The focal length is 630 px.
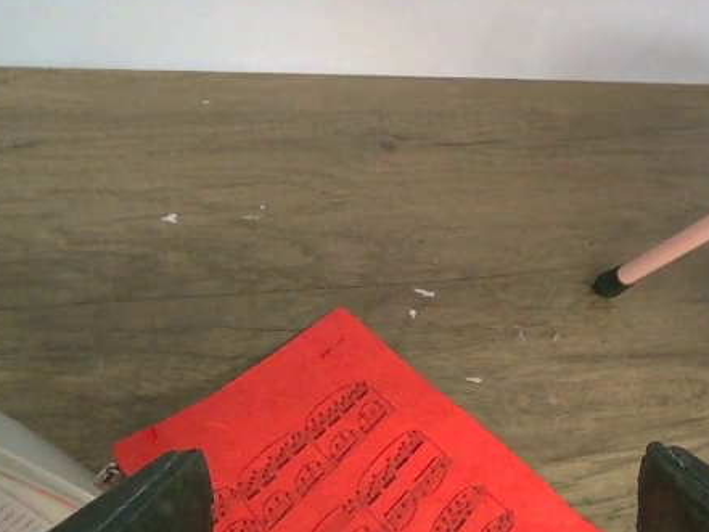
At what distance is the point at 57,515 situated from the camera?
21.0 cm

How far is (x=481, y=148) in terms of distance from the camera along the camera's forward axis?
527 mm

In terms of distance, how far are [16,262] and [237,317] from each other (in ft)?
0.48

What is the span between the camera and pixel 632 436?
0.38 metres

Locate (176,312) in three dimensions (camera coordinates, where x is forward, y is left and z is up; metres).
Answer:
(0.411, 0.111, -0.029)

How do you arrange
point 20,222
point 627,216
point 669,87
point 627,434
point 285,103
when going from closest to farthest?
1. point 627,434
2. point 20,222
3. point 627,216
4. point 285,103
5. point 669,87

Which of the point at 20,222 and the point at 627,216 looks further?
the point at 627,216

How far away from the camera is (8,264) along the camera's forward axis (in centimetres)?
42.3

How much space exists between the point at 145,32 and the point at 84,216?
170mm

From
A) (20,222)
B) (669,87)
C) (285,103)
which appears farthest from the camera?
(669,87)

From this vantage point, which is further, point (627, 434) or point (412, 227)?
point (412, 227)

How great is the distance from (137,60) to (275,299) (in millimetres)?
262

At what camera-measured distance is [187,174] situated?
48.1cm

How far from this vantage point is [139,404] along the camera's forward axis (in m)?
0.37

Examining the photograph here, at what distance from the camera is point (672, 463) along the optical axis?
80mm

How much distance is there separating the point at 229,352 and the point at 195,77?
10.50 inches

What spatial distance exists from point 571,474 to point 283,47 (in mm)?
405

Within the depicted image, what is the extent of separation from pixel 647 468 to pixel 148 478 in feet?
0.23

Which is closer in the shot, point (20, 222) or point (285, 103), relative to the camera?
point (20, 222)

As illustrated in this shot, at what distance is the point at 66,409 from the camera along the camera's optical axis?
370 millimetres

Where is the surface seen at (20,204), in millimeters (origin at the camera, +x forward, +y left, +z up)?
(452, 227, 42)

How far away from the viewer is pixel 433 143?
52.4cm

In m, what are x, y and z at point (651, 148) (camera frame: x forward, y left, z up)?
(0.547, -0.271, 0.107)
